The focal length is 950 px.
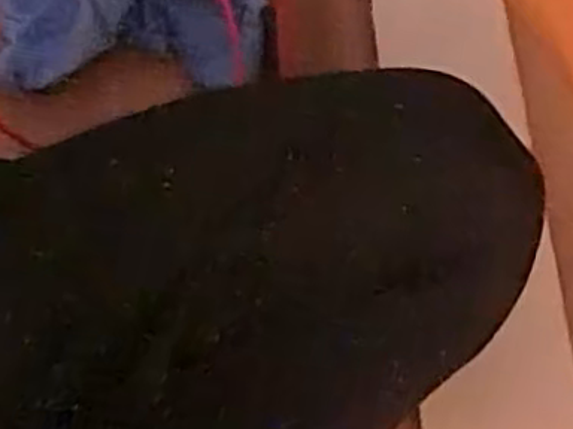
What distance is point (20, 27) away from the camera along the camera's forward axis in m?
0.660

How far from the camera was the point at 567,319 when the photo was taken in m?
0.574

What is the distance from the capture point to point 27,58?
657mm

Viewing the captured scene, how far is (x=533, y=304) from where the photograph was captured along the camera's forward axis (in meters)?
0.583

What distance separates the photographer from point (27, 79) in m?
0.656
